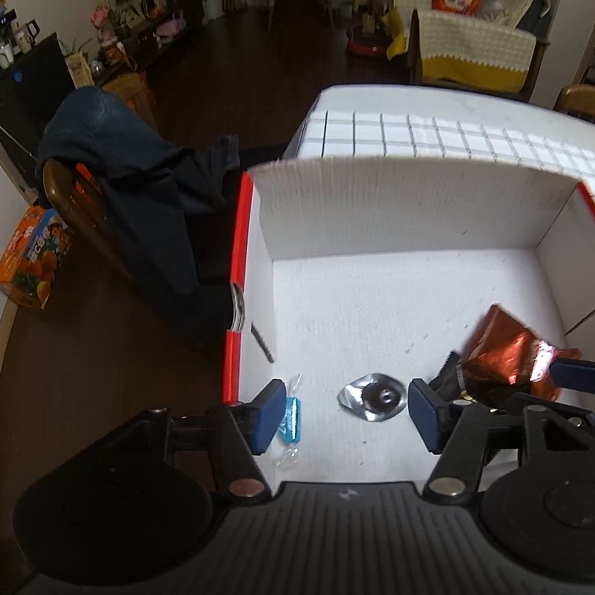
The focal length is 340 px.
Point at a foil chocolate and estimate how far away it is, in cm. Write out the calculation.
Location: (374, 402)
Endpoints: (349, 411), (403, 384)
Size in the image = sqrt((403 - 349)^2 + (411 - 384)^2) = 60 px
Physical size: about 4.6 cm
Depth = focal length * physical size / size in the image = 340 * 4.6 / 60 = 26.1 cm
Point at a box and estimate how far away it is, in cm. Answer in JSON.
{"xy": [397, 215], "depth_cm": 27.6}
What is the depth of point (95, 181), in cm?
51.3
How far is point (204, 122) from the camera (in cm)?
161.6
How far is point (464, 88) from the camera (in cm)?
165.1
